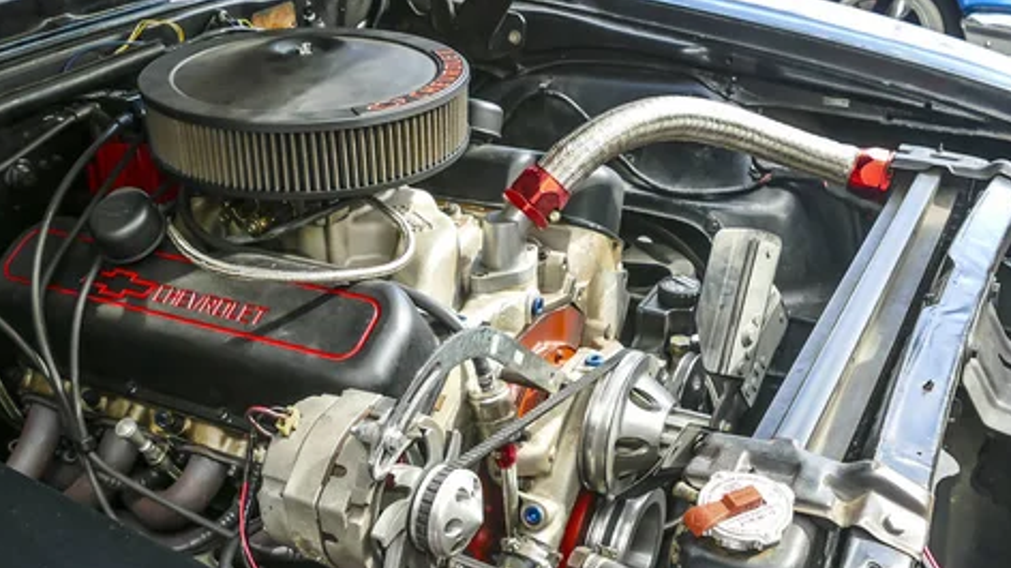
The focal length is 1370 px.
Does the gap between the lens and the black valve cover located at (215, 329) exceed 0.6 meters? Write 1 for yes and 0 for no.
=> 1
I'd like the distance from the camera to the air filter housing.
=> 1.37 meters
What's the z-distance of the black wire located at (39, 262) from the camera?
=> 1.46 meters
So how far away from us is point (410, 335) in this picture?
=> 1.38 meters
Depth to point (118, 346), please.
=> 1.44 meters
